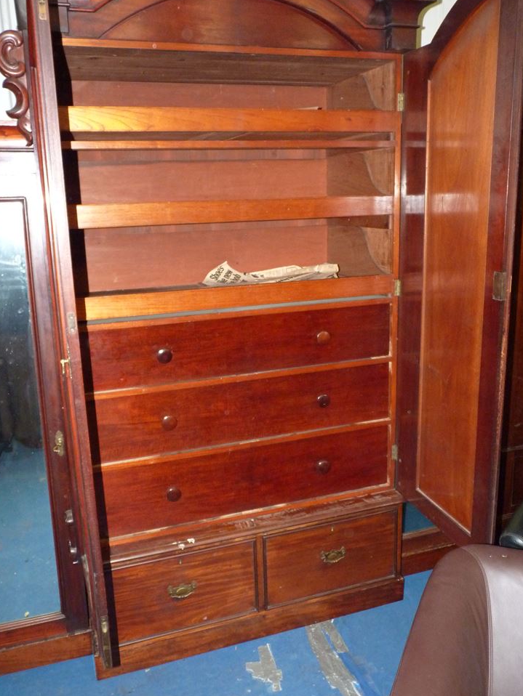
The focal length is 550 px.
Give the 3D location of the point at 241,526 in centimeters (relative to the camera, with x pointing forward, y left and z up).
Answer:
(190, 7, -61)

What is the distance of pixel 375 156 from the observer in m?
1.91

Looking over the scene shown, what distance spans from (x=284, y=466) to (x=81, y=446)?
2.76ft

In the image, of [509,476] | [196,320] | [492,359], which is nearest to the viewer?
[492,359]

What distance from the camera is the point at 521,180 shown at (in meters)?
2.11

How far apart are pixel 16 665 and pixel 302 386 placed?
4.44ft

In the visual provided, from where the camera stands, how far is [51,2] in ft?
4.78

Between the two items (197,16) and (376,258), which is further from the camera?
(376,258)

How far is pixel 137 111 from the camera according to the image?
156 cm

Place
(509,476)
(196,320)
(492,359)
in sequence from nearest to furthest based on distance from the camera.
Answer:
(492,359), (196,320), (509,476)

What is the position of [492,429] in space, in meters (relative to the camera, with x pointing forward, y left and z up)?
(1.47, -0.61, -0.22)

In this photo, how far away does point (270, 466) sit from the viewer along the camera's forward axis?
75.6 inches

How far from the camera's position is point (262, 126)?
5.50ft

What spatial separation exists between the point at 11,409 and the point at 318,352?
3.32ft

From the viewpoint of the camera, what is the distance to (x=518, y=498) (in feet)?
7.98

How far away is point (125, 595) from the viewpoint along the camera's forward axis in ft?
5.94

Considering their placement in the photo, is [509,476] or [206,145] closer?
[206,145]

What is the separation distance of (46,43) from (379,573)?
2004 millimetres

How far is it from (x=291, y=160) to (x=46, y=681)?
202 centimetres

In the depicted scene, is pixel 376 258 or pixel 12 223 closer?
pixel 12 223

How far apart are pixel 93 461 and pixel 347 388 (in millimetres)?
881

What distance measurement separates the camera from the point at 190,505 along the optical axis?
6.10 ft

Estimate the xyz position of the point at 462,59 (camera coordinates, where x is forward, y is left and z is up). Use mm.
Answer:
(1456, -537, 769)
